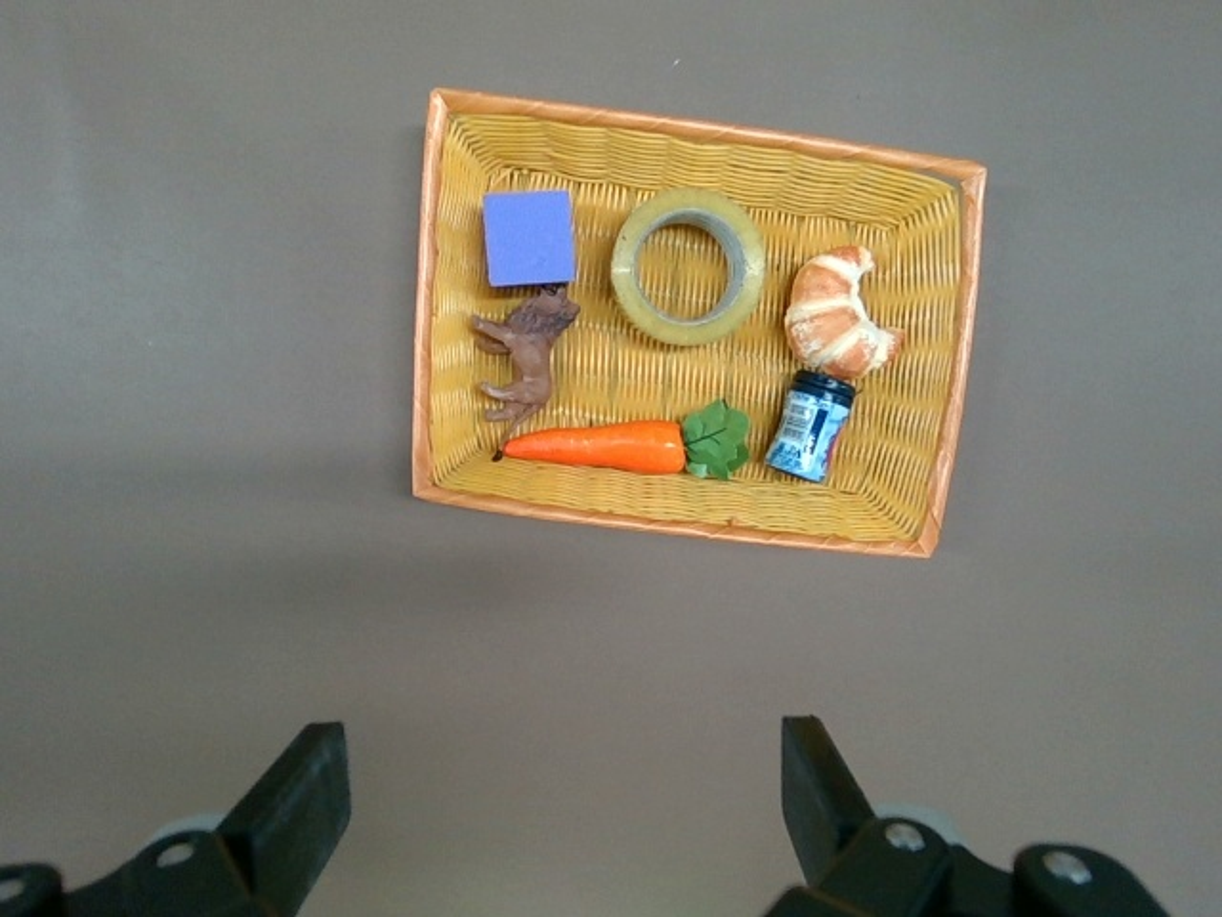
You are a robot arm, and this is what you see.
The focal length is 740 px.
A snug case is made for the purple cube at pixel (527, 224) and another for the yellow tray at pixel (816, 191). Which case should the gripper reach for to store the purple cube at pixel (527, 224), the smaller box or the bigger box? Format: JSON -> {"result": "the smaller box"}
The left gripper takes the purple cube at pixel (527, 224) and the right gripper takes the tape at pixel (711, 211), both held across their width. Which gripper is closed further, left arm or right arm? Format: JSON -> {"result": "left arm"}
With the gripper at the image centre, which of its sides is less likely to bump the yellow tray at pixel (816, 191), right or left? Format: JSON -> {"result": "left"}
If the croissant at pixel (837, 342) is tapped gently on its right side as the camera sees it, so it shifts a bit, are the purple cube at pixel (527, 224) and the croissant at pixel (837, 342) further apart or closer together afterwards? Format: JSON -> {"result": "closer together"}
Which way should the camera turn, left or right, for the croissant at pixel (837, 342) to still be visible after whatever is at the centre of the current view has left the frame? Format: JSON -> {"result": "right"}
